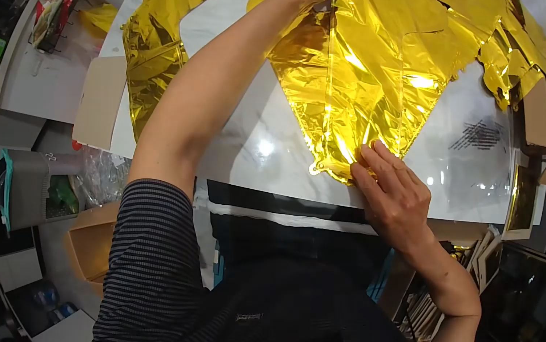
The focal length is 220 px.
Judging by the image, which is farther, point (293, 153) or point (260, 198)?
point (260, 198)

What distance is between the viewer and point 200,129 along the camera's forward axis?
210mm

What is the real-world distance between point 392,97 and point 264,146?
21.0 cm

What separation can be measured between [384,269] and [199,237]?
0.796 metres

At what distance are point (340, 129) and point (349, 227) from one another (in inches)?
10.48

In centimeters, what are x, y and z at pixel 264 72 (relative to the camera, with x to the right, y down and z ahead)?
(-1.3, -14.8, 31.4)

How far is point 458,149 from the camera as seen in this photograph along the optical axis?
0.921 feet

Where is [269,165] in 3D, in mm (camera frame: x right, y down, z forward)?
(-5, -8, 315)

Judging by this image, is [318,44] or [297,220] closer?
[318,44]

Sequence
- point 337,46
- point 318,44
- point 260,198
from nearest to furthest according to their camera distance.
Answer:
1. point 337,46
2. point 318,44
3. point 260,198

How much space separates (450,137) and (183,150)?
39.1 cm

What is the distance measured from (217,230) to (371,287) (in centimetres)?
51.2

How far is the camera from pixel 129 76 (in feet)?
1.105

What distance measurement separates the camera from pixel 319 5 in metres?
0.302

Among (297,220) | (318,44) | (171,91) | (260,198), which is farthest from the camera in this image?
(260,198)

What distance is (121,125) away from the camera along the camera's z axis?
340 millimetres

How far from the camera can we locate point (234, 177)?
1.055 ft

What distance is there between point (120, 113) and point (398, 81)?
494mm

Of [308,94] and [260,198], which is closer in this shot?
[308,94]

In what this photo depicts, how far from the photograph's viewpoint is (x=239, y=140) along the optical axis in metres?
0.320

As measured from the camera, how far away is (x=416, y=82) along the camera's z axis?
11.17 inches

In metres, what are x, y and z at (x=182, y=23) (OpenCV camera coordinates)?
(-0.173, -0.273, 0.328)

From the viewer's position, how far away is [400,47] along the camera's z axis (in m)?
0.281
